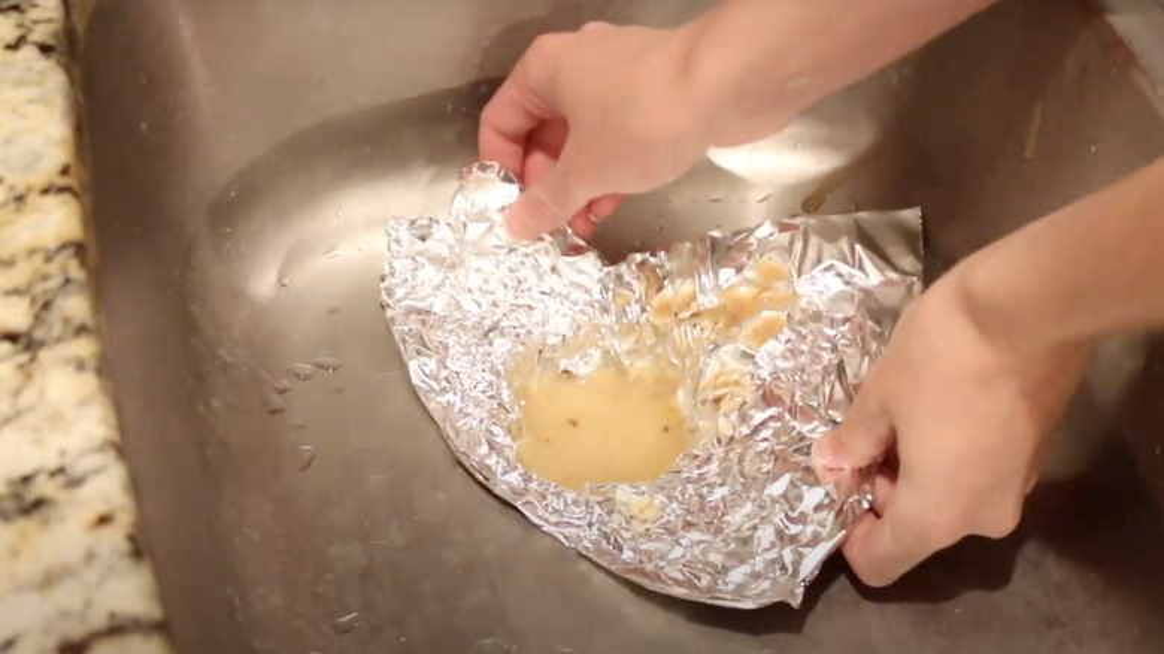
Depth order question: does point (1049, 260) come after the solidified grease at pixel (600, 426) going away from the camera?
Nope

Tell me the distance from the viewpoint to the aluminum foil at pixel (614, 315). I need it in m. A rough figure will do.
Roughly 0.84 metres

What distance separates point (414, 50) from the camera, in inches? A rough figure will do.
Roughly 35 inches

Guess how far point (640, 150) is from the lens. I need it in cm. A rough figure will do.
Roughly 76 centimetres

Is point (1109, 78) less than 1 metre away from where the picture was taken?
Yep

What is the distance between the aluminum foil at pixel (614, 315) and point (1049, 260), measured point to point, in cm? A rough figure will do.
Roughly 29 centimetres

